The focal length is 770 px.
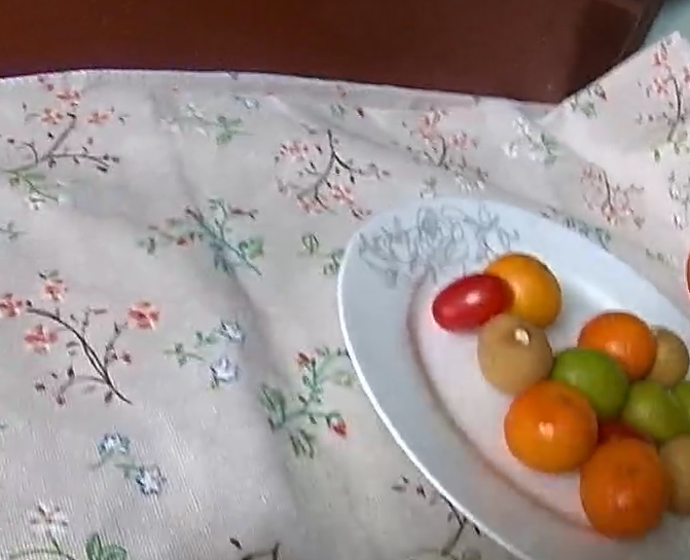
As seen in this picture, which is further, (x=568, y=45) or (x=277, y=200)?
(x=568, y=45)

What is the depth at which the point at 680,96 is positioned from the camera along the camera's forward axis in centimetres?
42.1

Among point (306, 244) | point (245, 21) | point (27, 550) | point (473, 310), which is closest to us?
point (27, 550)

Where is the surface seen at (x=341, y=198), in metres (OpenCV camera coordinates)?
(-0.001, -0.036, 0.340)

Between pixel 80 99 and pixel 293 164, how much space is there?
9.9 centimetres

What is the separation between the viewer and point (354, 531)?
0.22 meters

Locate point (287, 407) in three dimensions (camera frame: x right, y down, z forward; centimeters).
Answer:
(-1.8, 4.0, 24.2)

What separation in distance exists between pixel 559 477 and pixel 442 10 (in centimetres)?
25.2

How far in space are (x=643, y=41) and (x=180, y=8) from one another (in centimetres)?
30.9

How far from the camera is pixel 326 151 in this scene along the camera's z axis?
0.35 meters

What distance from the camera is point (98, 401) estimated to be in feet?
0.72

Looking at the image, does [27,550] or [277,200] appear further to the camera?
[277,200]

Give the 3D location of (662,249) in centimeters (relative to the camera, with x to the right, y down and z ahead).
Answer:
(18.7, -2.4, 42.5)

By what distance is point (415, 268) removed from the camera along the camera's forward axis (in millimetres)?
305

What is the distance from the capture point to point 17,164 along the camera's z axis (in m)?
0.29

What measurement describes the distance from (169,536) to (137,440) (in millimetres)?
32

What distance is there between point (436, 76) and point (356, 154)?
103 mm

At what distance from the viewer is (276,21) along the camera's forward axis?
1.181 ft

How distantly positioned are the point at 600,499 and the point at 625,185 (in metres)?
0.28

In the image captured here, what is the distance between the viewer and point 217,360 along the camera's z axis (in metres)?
0.24

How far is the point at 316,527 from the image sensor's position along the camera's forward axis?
0.21 meters

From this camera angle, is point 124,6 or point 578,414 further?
point 124,6

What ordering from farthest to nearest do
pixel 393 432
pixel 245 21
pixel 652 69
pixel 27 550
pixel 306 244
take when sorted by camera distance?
pixel 652 69 → pixel 245 21 → pixel 306 244 → pixel 393 432 → pixel 27 550
